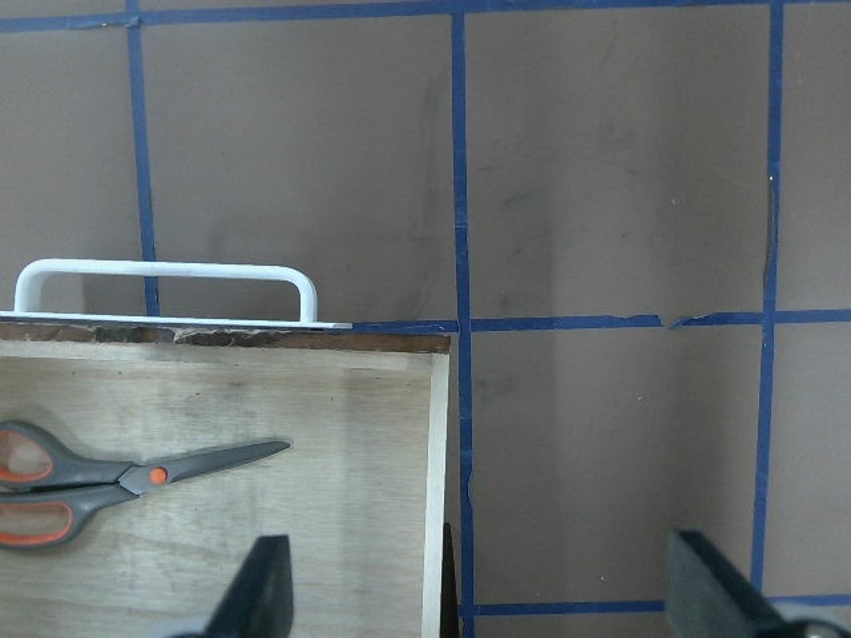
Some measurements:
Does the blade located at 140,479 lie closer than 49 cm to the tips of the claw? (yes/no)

yes

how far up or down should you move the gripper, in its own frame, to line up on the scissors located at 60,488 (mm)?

You'd move 59 mm down.

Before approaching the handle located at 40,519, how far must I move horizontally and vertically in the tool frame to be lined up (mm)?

Go 243 mm to the left and 79 mm down.

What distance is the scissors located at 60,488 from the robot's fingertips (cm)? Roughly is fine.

31 cm, roughly.

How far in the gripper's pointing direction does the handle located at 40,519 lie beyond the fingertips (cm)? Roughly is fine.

20 cm along the approach axis.

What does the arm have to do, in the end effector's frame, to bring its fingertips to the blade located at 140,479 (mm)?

Using the gripper's own axes, the move from the fingertips to the blade located at 140,479 is 180 mm to the left, 53 mm down and 195 mm forward.

